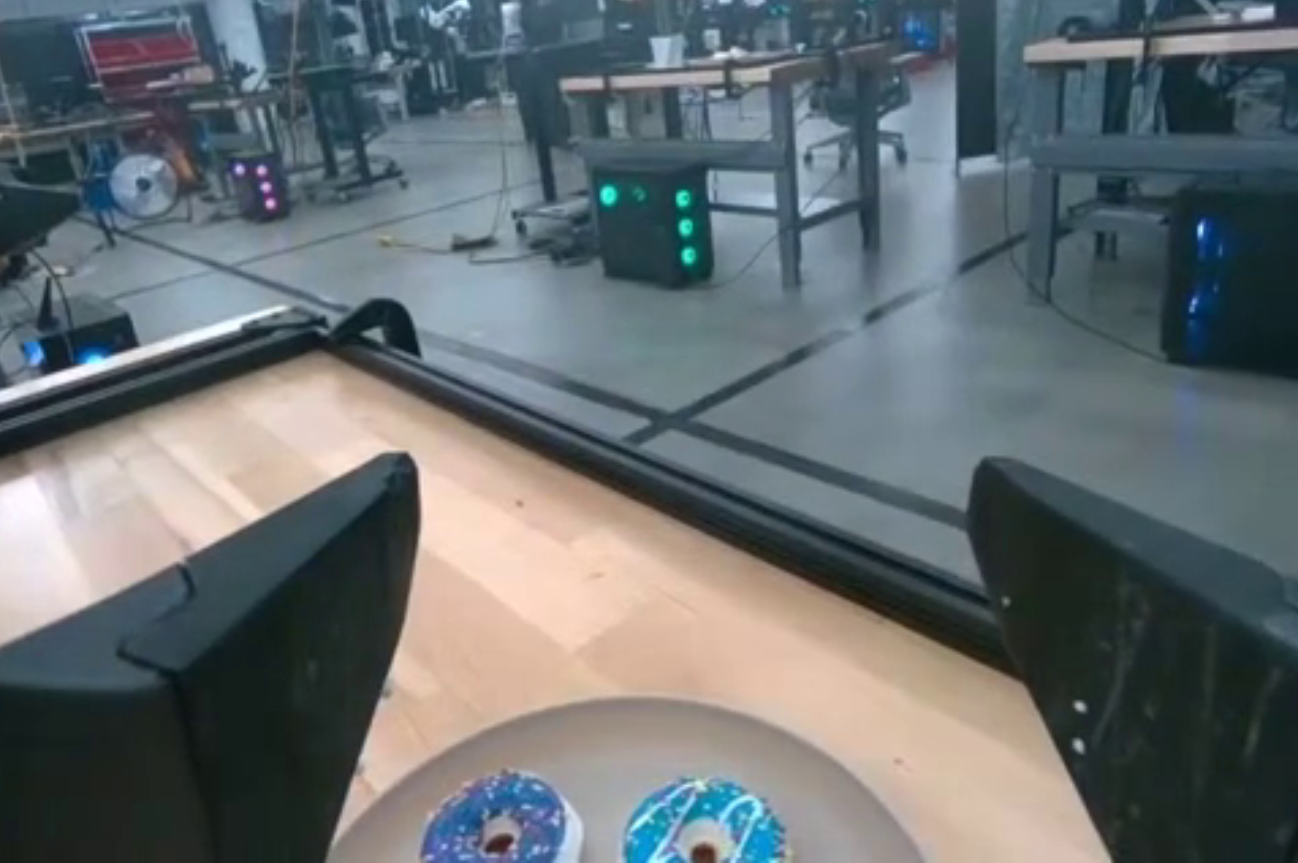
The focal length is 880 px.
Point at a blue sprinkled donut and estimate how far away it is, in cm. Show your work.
Pixel: (506, 820)
Endpoints: (433, 816), (577, 816)
Span in the image = 577 − 433 = 144 px
Physical span ≈ 4.6 cm
Distance = focal length × physical span ÷ span in the image = 880 × 4.6 ÷ 144 = 28.1 cm
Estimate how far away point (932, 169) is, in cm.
496.4
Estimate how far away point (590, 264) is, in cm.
421.2
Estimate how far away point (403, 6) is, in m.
5.145
